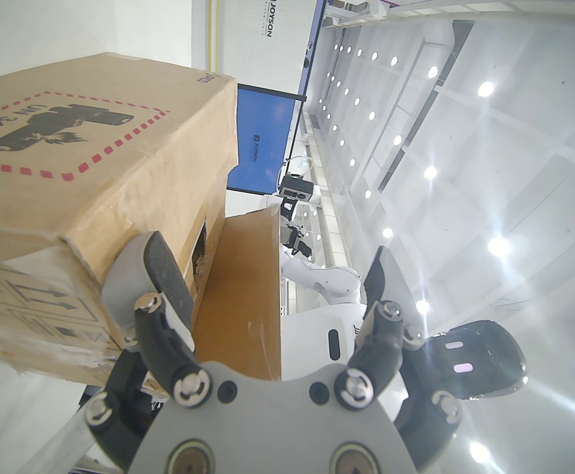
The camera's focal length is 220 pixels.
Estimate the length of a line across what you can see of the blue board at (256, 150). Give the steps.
Actual size ~ 143.3 cm
Edges: (249, 191), (267, 94)
Size in pixels = sqrt((267 - 249)**2 + (191 - 94)**2) = 99 px
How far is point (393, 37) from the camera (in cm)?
476.2
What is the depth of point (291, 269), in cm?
78.1
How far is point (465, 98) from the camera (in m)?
3.650
